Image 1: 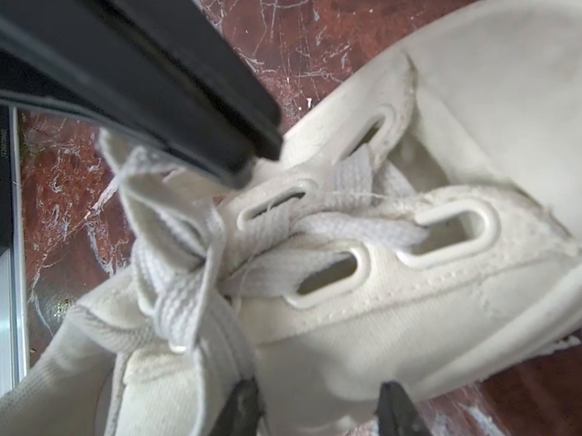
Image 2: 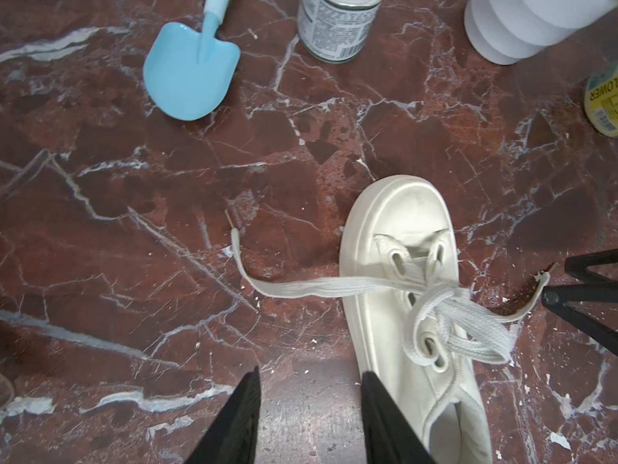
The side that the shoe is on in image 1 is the right.
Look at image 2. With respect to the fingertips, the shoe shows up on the right side of the frame.
